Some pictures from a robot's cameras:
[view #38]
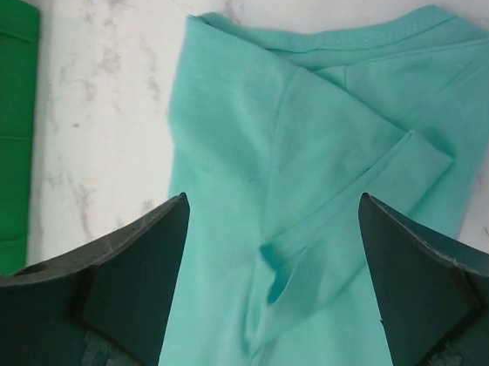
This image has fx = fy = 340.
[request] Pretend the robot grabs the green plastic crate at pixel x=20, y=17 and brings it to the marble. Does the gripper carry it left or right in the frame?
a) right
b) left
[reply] a
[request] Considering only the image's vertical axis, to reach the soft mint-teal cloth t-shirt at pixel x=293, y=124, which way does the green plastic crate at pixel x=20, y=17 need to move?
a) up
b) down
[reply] b
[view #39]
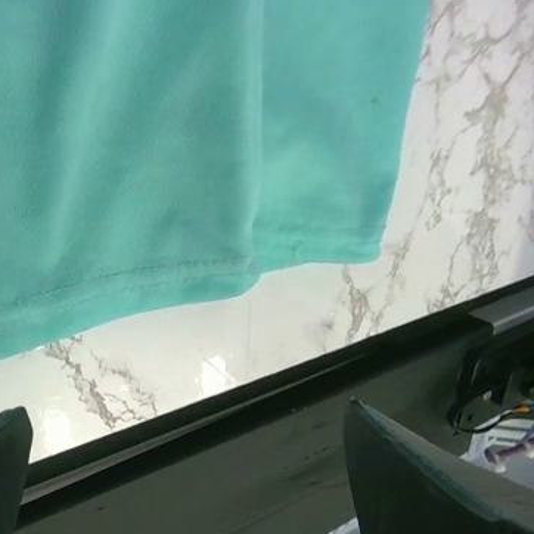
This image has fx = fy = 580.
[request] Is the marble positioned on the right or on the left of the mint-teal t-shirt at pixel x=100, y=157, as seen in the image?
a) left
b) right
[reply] b
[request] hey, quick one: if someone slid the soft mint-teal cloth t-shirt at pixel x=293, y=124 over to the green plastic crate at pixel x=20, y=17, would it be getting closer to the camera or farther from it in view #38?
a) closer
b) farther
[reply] b
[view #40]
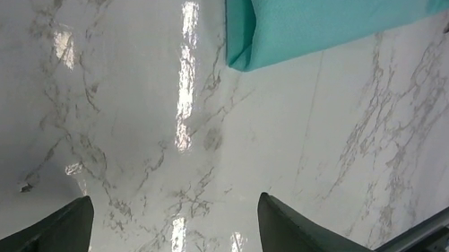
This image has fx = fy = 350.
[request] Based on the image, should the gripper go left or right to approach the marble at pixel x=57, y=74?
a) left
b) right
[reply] a
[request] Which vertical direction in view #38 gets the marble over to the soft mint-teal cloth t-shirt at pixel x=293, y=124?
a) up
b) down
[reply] b
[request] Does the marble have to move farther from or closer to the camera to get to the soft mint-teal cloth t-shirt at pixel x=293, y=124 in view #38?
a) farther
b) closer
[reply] b
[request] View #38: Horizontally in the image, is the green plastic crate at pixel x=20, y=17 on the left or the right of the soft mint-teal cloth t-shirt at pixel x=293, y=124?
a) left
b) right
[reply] a
